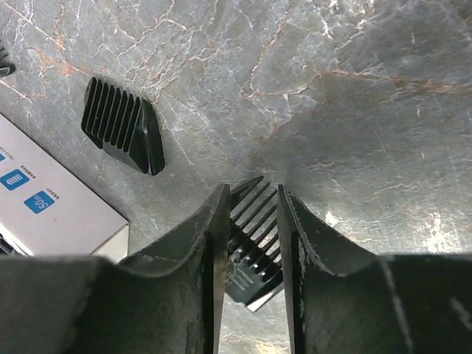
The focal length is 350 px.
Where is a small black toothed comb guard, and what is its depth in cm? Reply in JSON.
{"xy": [121, 122], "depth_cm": 18.3}
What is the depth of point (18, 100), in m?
0.266
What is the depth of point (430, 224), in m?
0.123
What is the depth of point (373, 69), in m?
0.105
